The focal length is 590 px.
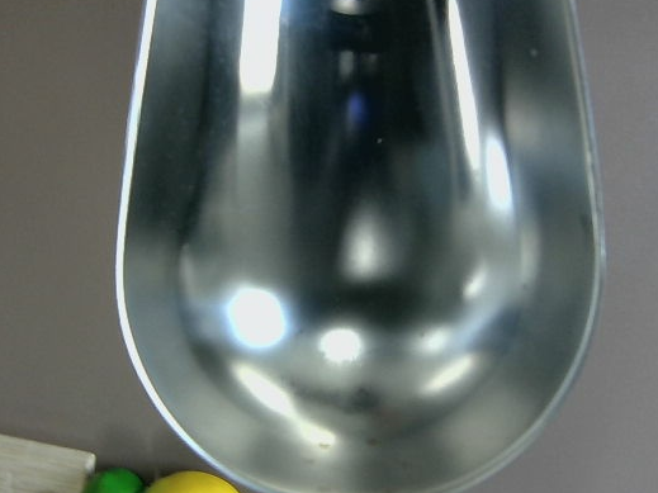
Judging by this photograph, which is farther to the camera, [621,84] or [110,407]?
[110,407]

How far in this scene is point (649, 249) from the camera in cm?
41.1

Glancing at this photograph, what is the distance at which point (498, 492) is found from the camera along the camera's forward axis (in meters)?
0.474

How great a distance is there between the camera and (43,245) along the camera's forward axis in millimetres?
405

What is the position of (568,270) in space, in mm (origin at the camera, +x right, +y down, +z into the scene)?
(79, 8, 198)

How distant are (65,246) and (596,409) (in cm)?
40.6

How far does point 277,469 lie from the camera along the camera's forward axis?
159mm

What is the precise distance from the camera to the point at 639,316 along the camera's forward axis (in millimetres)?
427

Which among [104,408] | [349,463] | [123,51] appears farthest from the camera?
[104,408]

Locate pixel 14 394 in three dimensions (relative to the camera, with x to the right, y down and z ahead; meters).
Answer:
(-0.241, 0.114, 0.443)

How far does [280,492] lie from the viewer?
0.496ft

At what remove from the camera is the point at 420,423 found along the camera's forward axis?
0.597 feet

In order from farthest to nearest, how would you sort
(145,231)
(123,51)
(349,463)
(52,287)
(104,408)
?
(104,408) → (52,287) → (123,51) → (145,231) → (349,463)

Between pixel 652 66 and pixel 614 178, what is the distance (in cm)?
7.3

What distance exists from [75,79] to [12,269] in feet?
0.478

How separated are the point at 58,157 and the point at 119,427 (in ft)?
0.696

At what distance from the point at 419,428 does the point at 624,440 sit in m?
0.353

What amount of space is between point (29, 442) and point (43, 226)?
17.6 centimetres

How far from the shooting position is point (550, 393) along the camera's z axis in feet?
0.581

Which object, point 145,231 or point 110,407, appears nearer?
point 145,231

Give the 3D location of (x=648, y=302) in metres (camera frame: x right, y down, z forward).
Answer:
(0.224, 0.039, 0.423)

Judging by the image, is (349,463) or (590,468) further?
(590,468)

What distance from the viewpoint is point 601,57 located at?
1.212 ft
